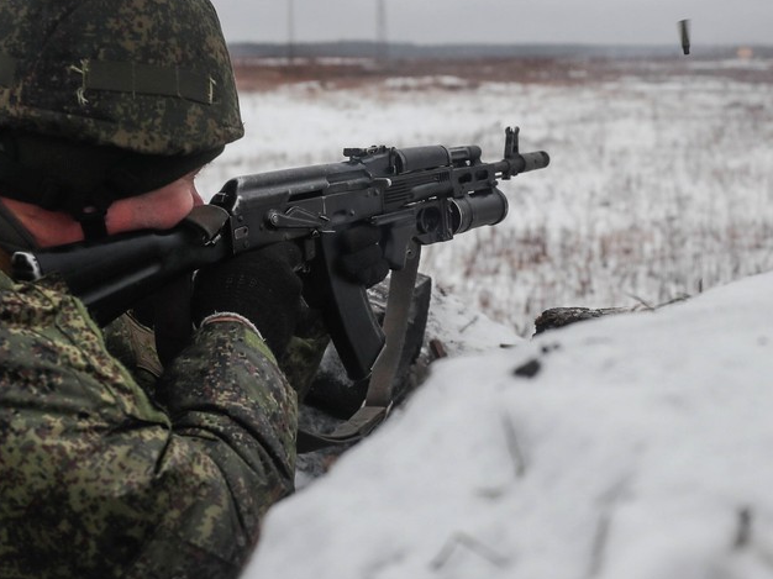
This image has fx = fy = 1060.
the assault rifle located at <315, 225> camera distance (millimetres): 1129
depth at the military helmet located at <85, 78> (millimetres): 852
